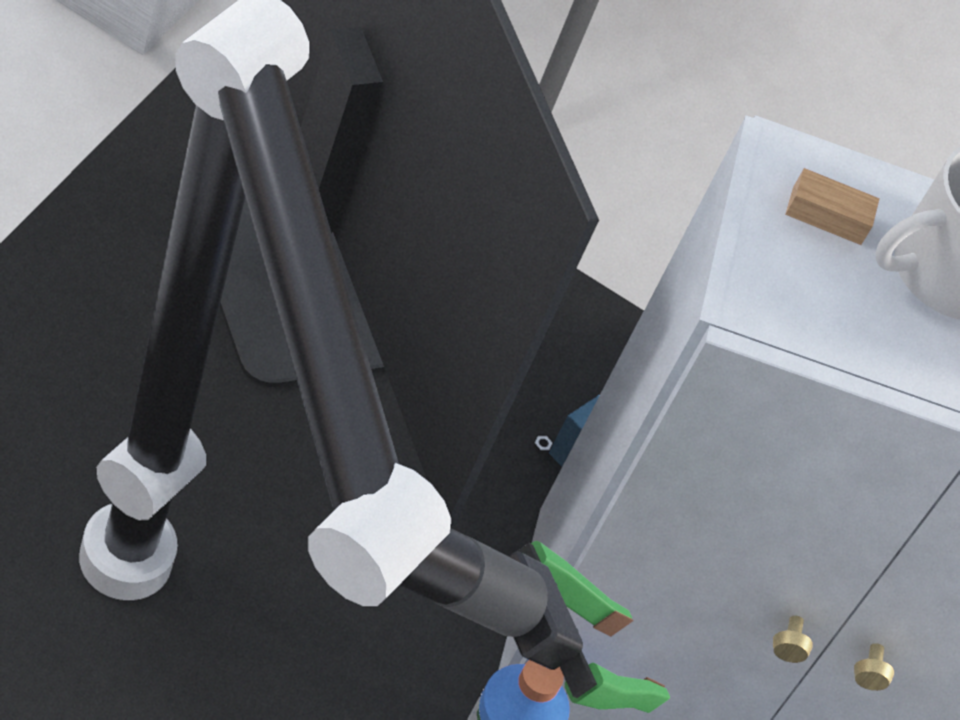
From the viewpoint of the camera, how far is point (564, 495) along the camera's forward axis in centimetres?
190.9

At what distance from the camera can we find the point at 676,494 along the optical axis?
1653mm

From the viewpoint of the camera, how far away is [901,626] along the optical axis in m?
1.711

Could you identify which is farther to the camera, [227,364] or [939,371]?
[227,364]

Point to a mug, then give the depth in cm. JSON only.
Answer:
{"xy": [930, 244], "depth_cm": 156.2}

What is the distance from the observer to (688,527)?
1.678 meters

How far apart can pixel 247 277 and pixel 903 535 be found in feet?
2.230

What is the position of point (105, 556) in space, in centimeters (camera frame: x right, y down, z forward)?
(-28.1, 14.7, 187.2)

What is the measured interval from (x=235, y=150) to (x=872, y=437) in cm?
44.0

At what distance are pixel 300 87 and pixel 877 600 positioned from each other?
675mm

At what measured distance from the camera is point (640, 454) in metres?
1.636

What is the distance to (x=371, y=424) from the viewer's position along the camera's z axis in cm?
136.7

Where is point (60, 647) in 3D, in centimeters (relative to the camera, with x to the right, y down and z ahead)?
(-31.2, 21.4, 185.8)

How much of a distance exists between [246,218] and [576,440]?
14.52 inches

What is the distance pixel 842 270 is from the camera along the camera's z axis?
5.210 ft

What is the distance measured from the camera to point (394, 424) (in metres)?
2.051

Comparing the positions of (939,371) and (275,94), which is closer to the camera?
(275,94)

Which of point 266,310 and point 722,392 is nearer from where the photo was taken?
point 722,392
